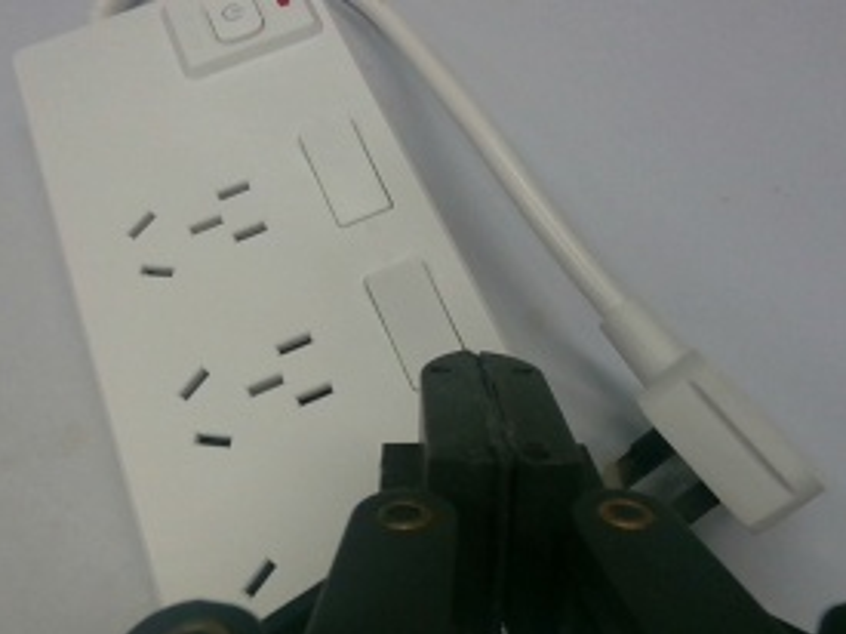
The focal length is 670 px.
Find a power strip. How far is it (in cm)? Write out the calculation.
Position in the image: (275, 290)
Edge pixels: (89, 344), (446, 239)
Apparent span = sqrt((446 - 89)^2 + (344 - 239)^2) = 372 px
Actual span ≈ 8.4 cm
Distance = focal length * actual span / apparent span = 670 * 8.4 / 372 = 15.1 cm
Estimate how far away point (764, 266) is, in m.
0.173
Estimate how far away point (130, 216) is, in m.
0.161
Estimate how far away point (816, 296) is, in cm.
17.0
